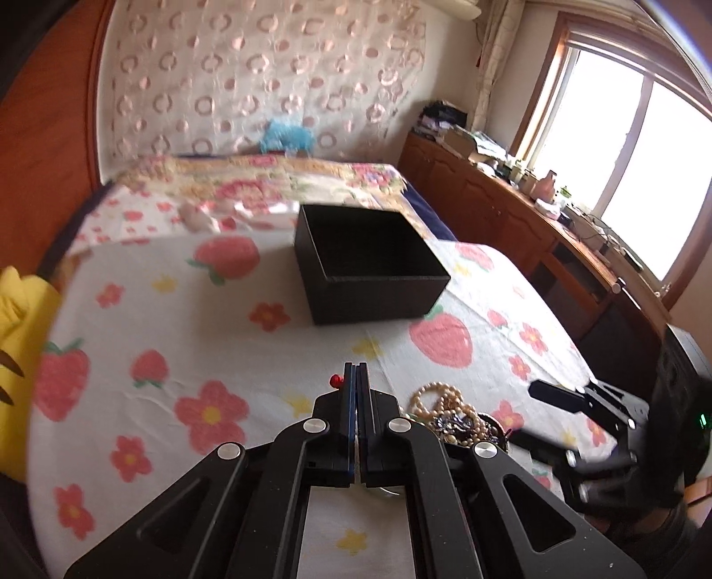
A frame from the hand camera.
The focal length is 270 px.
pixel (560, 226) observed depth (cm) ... 112.0
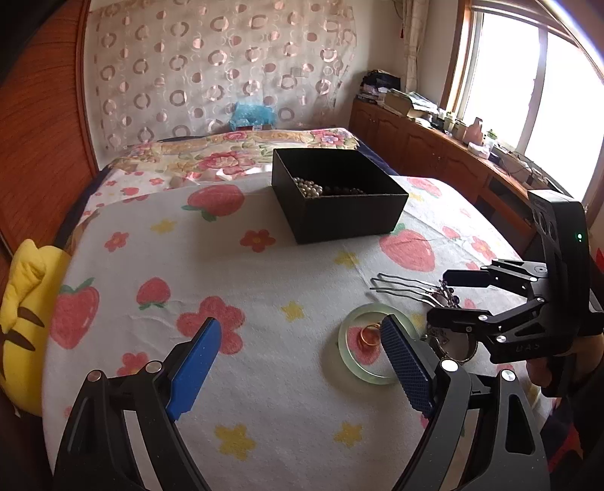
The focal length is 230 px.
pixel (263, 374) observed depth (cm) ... 14.4
